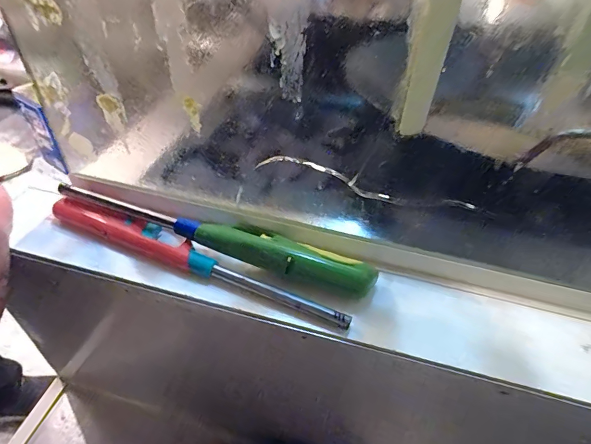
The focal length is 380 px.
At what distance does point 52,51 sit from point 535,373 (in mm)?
402

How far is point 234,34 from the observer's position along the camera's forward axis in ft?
0.76

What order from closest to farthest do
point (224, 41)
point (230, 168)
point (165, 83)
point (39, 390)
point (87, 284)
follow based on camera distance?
point (224, 41) → point (165, 83) → point (230, 168) → point (87, 284) → point (39, 390)

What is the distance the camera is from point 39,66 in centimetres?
28.1

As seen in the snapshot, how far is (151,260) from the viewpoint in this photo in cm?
30.4

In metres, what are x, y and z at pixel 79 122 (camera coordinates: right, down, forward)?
(-0.174, -0.080, 0.307)

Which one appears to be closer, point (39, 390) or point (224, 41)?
point (224, 41)

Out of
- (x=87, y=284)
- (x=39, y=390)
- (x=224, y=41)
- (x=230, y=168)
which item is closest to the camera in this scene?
(x=224, y=41)

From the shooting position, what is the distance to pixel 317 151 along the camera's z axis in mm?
267

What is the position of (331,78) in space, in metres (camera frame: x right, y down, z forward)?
(0.022, -0.086, 0.230)

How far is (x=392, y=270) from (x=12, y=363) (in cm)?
101.1

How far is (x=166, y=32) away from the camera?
0.24 meters

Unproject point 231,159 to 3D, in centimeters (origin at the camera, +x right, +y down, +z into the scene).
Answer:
(-4.9, -4.8, 29.2)

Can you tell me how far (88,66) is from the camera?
0.887 ft

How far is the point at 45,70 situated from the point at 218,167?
14.4 centimetres

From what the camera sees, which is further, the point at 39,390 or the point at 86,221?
the point at 39,390

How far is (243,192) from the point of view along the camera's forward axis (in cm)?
30.8

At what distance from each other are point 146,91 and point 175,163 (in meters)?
0.06

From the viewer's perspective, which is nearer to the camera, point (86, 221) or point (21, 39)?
point (21, 39)

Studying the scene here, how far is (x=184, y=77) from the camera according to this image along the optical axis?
0.847 ft

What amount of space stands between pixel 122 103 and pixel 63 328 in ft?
1.01

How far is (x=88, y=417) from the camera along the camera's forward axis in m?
0.46

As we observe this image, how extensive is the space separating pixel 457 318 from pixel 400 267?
56mm
